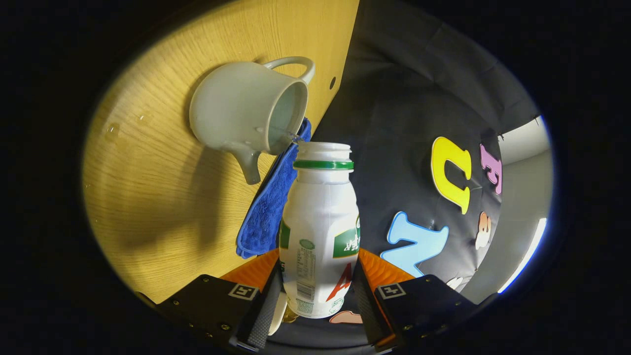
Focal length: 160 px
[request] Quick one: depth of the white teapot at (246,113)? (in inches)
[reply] About 2.9in
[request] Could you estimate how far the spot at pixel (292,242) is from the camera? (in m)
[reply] About 0.087m
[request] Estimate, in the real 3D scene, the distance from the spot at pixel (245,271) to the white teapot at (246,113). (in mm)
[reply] About 114mm
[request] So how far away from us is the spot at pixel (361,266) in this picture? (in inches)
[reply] About 3.7in
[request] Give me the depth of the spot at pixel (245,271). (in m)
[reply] About 0.083m
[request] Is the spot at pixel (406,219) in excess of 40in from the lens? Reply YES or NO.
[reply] NO
